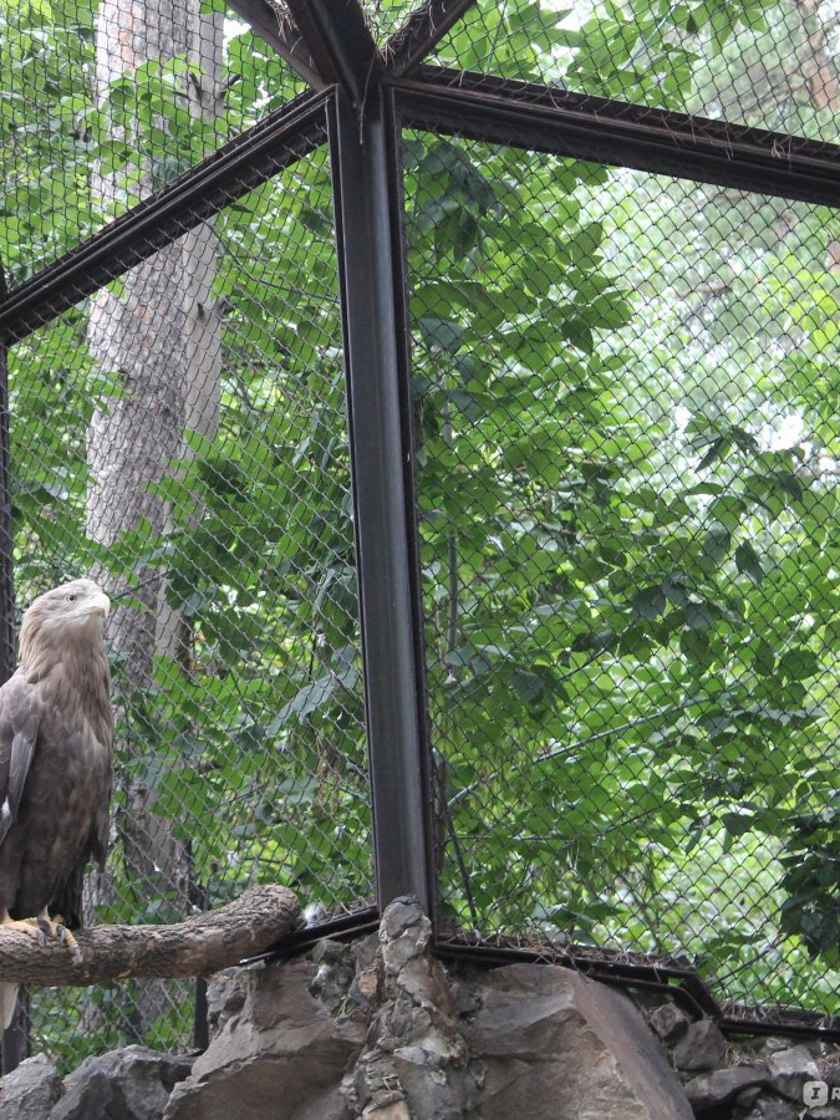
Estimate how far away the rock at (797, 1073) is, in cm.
660.9
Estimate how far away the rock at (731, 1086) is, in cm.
661.3
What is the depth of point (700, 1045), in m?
6.687
